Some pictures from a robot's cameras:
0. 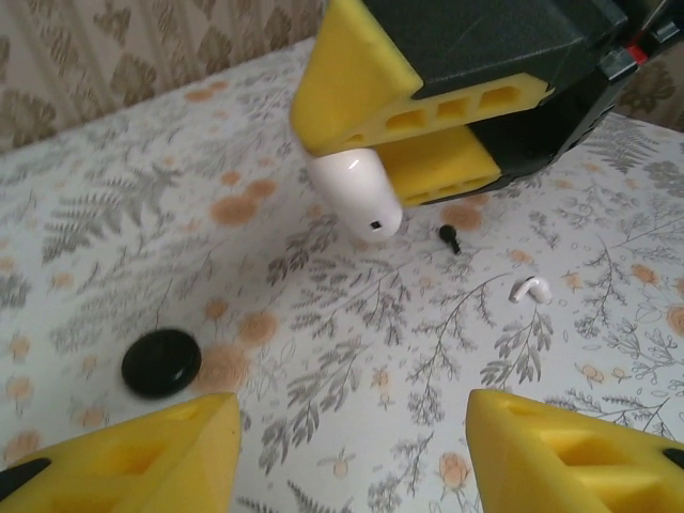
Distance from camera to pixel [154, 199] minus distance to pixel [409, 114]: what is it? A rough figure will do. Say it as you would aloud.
three hundred six millimetres
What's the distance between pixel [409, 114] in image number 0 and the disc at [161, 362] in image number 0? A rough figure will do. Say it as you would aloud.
two hundred thirty-one millimetres
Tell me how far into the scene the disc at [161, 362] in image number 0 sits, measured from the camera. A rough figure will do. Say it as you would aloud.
two hundred sixty-four millimetres
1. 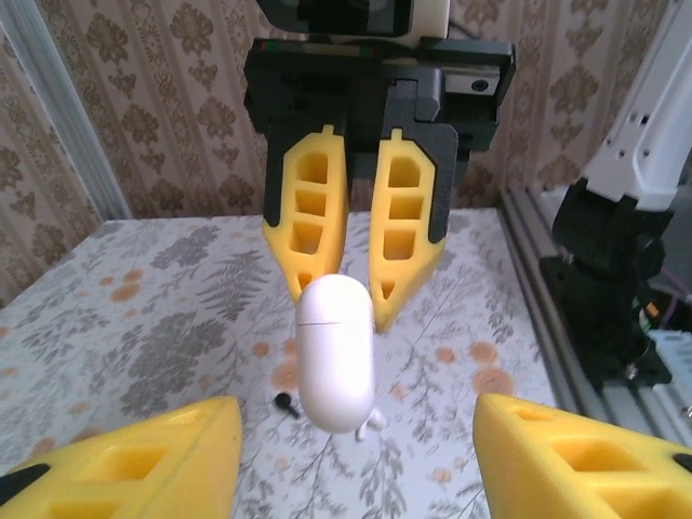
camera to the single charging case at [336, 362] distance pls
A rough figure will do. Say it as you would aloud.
one hundred nine millimetres
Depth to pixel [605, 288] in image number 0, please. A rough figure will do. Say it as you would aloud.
three hundred forty-five millimetres
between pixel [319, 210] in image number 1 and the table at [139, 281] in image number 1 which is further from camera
the table at [139, 281] in image number 1
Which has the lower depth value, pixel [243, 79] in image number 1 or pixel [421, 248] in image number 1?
pixel [421, 248] in image number 1
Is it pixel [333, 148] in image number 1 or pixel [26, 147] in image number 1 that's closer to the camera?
pixel [333, 148] in image number 1
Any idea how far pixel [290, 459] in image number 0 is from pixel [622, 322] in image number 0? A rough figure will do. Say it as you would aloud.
two hundred sixty-eight millimetres
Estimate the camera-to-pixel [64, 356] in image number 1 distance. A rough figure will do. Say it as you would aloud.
four hundred ninety-nine millimetres
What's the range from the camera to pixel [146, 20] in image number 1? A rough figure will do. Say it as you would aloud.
six hundred twenty-seven millimetres
